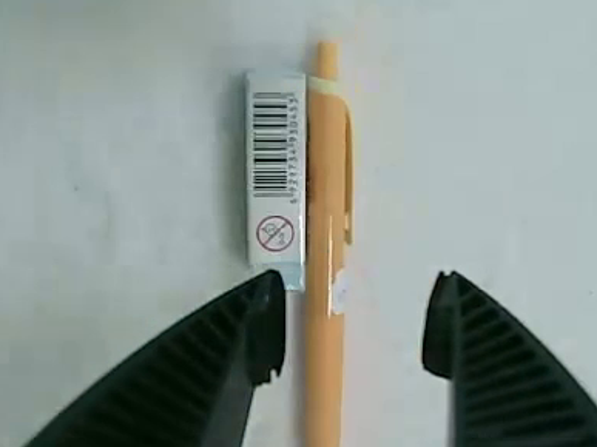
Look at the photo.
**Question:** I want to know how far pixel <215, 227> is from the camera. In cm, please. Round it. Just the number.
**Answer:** 21

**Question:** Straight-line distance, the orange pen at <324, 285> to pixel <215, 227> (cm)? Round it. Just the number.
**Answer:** 4

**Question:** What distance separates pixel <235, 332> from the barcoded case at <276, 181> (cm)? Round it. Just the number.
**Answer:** 8

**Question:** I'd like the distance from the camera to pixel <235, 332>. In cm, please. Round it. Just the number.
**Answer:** 12

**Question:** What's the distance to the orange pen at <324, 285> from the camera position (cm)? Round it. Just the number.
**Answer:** 20

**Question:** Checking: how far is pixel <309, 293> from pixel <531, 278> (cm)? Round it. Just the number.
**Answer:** 7

